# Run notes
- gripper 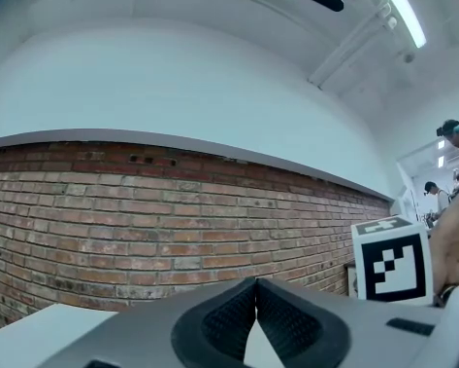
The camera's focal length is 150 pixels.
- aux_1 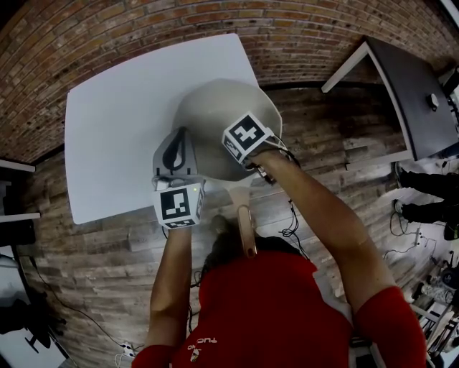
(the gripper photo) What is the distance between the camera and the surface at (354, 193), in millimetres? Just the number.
1257
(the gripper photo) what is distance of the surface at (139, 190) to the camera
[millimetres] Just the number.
644
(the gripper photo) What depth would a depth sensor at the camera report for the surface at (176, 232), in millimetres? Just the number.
621
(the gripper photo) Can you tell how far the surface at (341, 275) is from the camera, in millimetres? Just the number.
804
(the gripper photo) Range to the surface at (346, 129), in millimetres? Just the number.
1488
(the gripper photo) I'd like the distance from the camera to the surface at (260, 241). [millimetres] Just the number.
722
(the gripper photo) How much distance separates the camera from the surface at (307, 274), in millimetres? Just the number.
727
